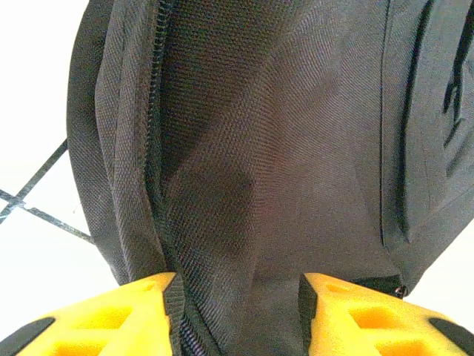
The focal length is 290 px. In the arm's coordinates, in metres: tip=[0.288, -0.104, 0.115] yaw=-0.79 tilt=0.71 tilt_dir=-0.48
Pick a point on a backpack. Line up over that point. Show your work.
Backpack: pixel (259, 144)
Going straight down, the gripper lands at: (203, 259)
Gap right in the image ≈ 0.027 m
Gap up in the image ≈ 0.040 m
Image right, in the arm's axes = (cos(yaw), sin(yaw)) = (cos(-0.79), sin(-0.79)) = (0.704, -0.710)
Image up, in the arm's axes = (-sin(yaw), cos(yaw)) = (0.710, 0.704)
Move = gap right × image right + gap up × image up = 0.027 × (0.704, -0.710) + 0.040 × (0.710, 0.704) = (0.047, 0.009) m
Target = tip + move = (0.288, -0.104) + (0.047, 0.009) = (0.335, -0.095) m
Distance to move = √(0.047² + 0.009²) = 0.048 m
Already lined up (within 0.02 m)? 0.048 ≥ 0.02, so no
